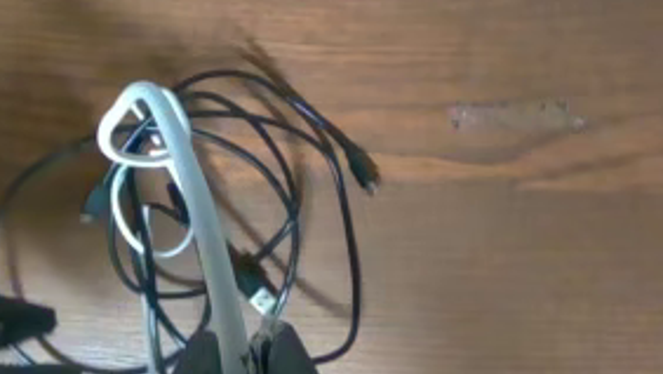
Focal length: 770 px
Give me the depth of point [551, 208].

0.496 m

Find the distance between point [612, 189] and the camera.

0.500 m

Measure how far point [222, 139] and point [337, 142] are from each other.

0.073 m

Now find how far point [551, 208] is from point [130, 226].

0.263 m

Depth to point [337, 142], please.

0.491 m

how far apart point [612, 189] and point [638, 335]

0.088 m

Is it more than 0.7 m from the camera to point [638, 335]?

no

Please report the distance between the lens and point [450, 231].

0.492 m

